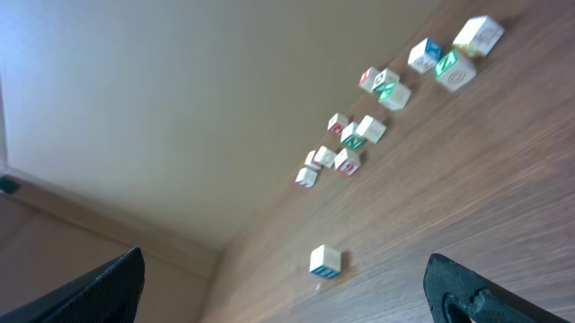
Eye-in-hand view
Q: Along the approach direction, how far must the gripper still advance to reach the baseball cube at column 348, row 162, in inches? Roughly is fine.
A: About 14 inches
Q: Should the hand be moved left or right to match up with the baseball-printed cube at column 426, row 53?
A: Right
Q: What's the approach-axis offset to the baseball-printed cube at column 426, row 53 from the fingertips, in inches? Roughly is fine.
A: About 14 inches
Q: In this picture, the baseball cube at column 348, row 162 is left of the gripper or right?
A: Right
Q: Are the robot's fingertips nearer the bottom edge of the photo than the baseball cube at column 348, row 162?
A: Yes
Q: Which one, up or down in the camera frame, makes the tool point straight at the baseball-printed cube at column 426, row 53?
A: Up
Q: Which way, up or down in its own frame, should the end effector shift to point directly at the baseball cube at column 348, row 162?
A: Down
